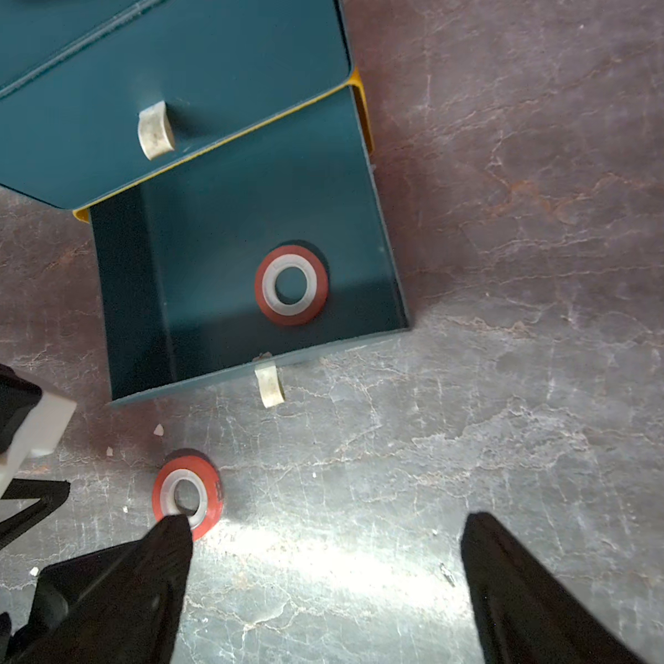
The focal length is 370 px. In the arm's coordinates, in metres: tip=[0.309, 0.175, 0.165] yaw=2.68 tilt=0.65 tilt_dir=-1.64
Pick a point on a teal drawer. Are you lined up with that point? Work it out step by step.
Teal drawer: pixel (233, 61)
Where the gripper would land, going straight down: (389, 441)
Gap right in the image ≈ -0.051 m
Gap up in the image ≈ 0.165 m
Image right, in the arm's axes = (cos(yaw), sin(yaw)) = (cos(2.68), sin(2.68)) = (-0.895, 0.445)
Image up, in the arm's axes = (-sin(yaw), cos(yaw)) = (-0.445, -0.895)
Move = gap right × image right + gap up × image up = -0.051 × (-0.895, 0.445) + 0.165 × (-0.445, -0.895) = (-0.028, -0.170) m
New position = tip + move = (0.309, 0.175) + (-0.028, -0.170) = (0.281, 0.005) m
Length of the move = √((-0.028)² + (-0.170)²) = 0.172 m
Lined up (within 0.02 m)? 0.172 ≥ 0.02, so no
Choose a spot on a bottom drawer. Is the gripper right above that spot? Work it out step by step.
Bottom drawer: pixel (281, 187)
Where the gripper would land, going straight down: (389, 441)
Gap right in the image ≈ -0.073 m
Gap up in the image ≈ 0.166 m
Image right, in the arm's axes = (cos(yaw), sin(yaw)) = (cos(2.68), sin(2.68)) = (-0.895, 0.445)
Image up, in the arm's axes = (-sin(yaw), cos(yaw)) = (-0.445, -0.895)
Move = gap right × image right + gap up × image up = -0.073 × (-0.895, 0.445) + 0.166 × (-0.445, -0.895) = (-0.009, -0.181) m
New position = tip + move = (0.309, 0.175) + (-0.009, -0.181) = (0.300, -0.006) m
Length of the move = √((-0.009)² + (-0.181)²) = 0.181 m
Lined up (within 0.02 m)? 0.181 ≥ 0.02, so no
